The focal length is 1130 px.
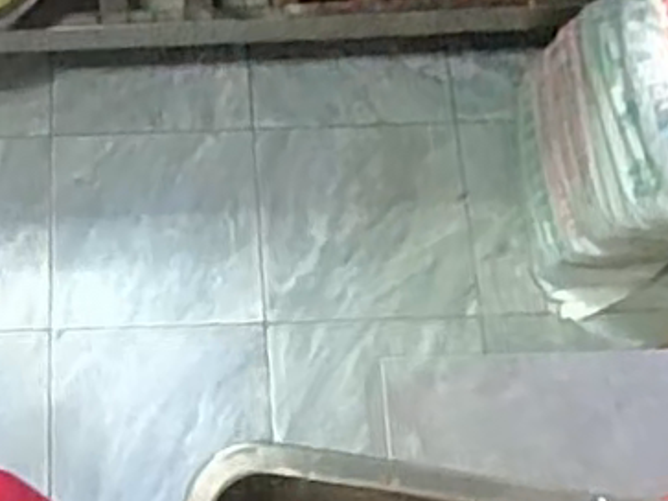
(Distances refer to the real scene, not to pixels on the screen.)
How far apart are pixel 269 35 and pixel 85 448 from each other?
61.2 cm

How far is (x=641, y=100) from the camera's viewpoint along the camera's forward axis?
1.337 metres

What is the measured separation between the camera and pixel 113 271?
5.154ft

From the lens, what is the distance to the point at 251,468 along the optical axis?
519 mm

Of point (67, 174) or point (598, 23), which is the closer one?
point (598, 23)

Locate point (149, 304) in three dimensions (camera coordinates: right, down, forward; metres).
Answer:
(-0.258, 0.076, 1.554)

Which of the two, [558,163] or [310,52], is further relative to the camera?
[310,52]

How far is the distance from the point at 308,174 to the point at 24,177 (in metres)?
0.412

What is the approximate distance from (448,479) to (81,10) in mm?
1091

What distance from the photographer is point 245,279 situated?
158.2 centimetres

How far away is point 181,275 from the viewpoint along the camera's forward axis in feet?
5.171

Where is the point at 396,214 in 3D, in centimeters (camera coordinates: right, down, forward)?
(8.4, -5.1, 163.2)

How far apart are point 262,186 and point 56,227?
0.994 feet

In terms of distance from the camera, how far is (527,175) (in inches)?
64.54

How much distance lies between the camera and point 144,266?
5.180ft

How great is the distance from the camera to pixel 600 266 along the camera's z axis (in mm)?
1585

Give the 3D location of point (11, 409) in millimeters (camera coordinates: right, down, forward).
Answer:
(-431, 214, 1463)

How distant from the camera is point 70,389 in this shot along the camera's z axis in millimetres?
1486

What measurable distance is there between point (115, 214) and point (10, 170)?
16.8 cm

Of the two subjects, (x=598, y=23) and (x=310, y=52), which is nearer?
(x=598, y=23)

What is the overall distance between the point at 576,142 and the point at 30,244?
75.1 centimetres
